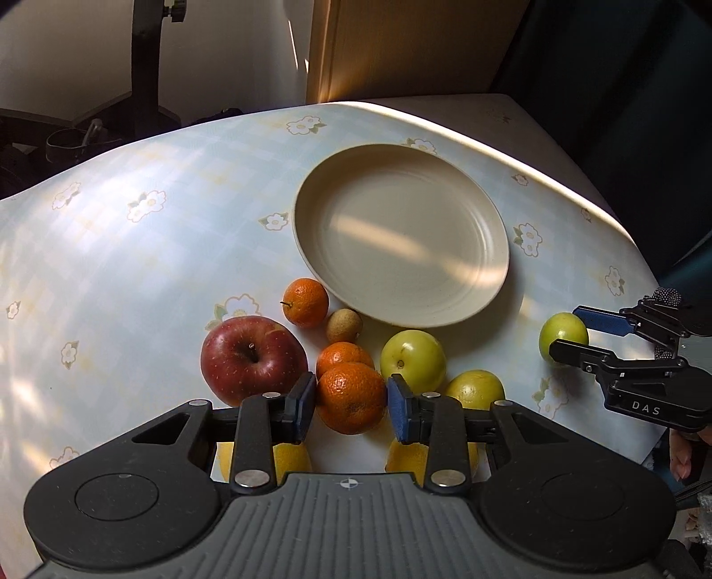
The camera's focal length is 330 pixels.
Question: which of pixel [410, 409] and pixel [479, 320] does the camera see from farther away
Answer: pixel [479, 320]

Question: What's the z-distance of pixel [310, 197] from the camera (m)? Digits only.
Answer: 0.252

Question: Is pixel [175, 128] at less than 0.4 m from the camera? Yes or no?
Answer: No

Question: What's the difference between how far pixel [578, 91] is and how far pixel [417, 285] is from the camera (m)? Digits only.
Answer: 0.121

